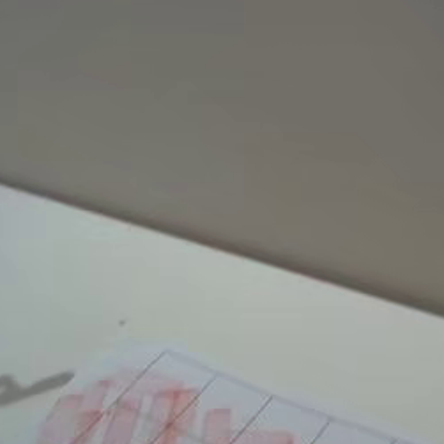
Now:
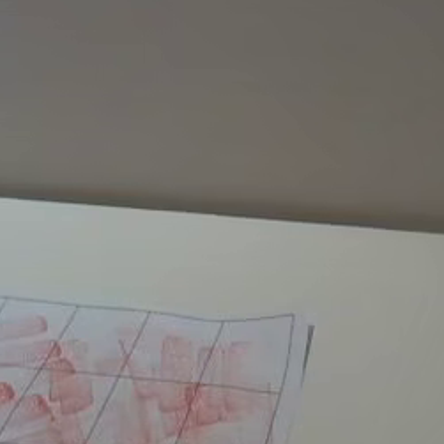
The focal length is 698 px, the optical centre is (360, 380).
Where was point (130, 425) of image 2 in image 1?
out of view
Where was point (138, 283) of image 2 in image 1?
out of view
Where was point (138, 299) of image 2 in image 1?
out of view
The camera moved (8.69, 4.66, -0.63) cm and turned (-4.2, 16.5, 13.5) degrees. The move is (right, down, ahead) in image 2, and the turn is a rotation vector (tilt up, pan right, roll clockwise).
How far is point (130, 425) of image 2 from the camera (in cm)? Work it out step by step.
Same point in image 1: out of view, so can't triangulate
Estimated depth: about 26.3 cm
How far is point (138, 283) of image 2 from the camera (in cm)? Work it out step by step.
Same point in image 1: out of view, so can't triangulate
Estimated depth: about 31.2 cm
